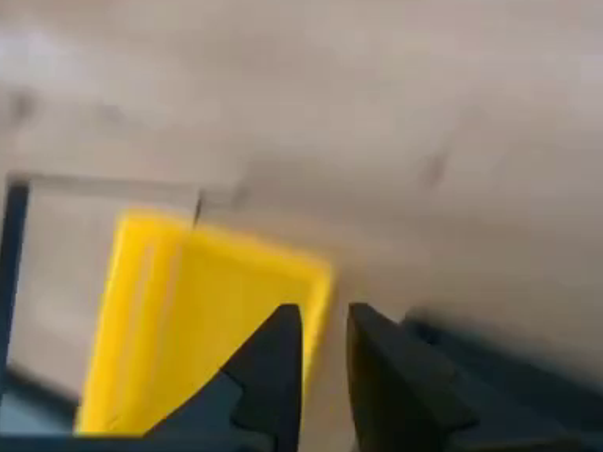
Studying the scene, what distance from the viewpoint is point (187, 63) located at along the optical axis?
0.362 metres

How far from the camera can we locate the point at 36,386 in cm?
40.9

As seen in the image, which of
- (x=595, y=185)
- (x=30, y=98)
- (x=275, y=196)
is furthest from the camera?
(x=30, y=98)

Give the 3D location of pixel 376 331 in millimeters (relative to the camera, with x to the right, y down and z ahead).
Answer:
(13, 18, 87)

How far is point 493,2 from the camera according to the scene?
29.3 centimetres

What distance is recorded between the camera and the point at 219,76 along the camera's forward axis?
13.89 inches

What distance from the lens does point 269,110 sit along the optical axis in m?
0.340

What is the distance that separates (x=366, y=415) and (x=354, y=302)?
0.221m

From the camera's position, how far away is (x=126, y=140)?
381mm

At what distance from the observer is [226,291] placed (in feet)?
1.023

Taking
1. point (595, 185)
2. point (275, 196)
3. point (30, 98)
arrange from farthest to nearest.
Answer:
point (30, 98) → point (275, 196) → point (595, 185)

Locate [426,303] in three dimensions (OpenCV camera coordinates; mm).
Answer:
(73, 46, 301)

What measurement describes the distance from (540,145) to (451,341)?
4.73 inches

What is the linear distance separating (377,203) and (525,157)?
8.6cm

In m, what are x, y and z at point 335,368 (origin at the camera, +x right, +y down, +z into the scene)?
(0.020, 0.087, 0.312)

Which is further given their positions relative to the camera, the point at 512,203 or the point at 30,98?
the point at 30,98

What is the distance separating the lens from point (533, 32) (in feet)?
0.939

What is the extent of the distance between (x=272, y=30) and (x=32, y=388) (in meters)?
0.341

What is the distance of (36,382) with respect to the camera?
410 mm

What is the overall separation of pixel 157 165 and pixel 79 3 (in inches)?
5.87

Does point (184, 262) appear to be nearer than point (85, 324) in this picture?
Yes

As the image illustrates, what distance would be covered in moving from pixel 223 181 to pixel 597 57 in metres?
0.231
